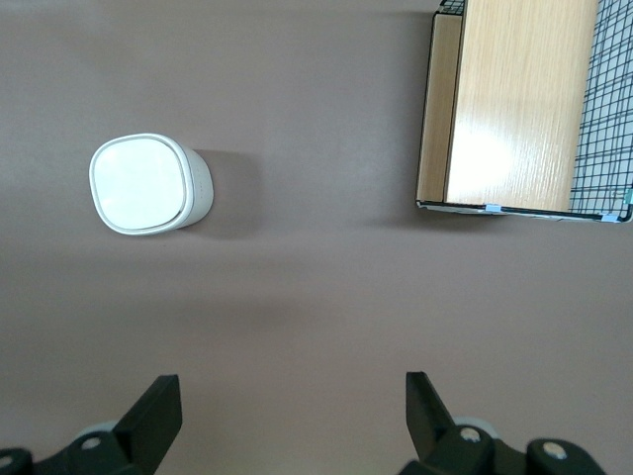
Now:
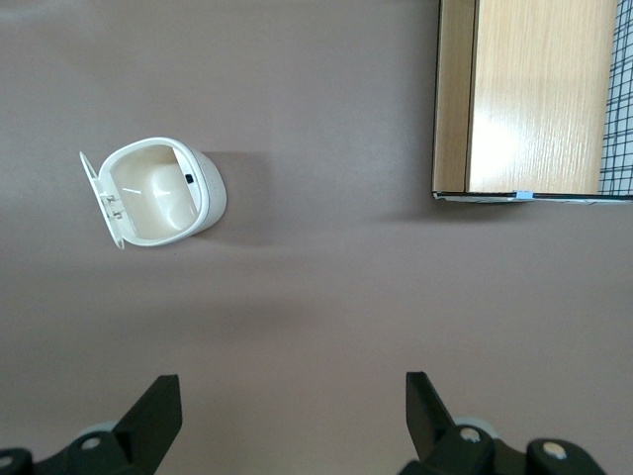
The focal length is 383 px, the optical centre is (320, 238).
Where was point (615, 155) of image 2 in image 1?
[585, 176]
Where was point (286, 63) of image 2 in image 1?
[282, 68]
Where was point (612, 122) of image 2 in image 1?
[584, 144]
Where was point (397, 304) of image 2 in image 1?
[376, 307]
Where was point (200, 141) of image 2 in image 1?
[194, 137]
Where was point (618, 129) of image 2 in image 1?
[589, 151]
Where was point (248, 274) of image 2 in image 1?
[234, 269]
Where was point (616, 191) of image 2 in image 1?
[584, 210]
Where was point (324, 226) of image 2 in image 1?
[310, 227]
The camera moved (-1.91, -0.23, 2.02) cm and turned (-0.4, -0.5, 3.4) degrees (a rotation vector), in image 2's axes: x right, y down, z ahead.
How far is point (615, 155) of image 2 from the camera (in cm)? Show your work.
Same point in image 1: (585, 176)
Lens distortion: small
Corrected for the turn = (585, 176) rotated by (0.4, 0.5, -3.4) degrees = (586, 157)
Shift in x = 586 − 615 = -29 px
Pixels from centre = 586 − 320 = 266 px
Depth = (focal length × move right − pixels from centre × move ahead) / shift = (383 × (-1.91) − 266 × 2.02) / (-29) = (-731.53 − 537.32) / (-29) = -1268.85 / (-29) = 43.8 cm
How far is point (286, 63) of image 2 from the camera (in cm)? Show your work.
Same point in image 1: (282, 68)
Lens distortion: small
Corrected for the turn = (282, 68) rotated by (0.4, 0.5, -3.4) degrees = (275, 67)
Shift in x = 275 − 286 = -11 px
Pixels from centre = 275 − 320 = -45 px
Depth = (focal length × move right − pixels from centre × move ahead) / shift = (383 × (-1.91) − (-45) × 2.02) / (-11) = (-731.53 − (-90.9)) / (-11) = -640.63 / (-11) = 58.2 cm
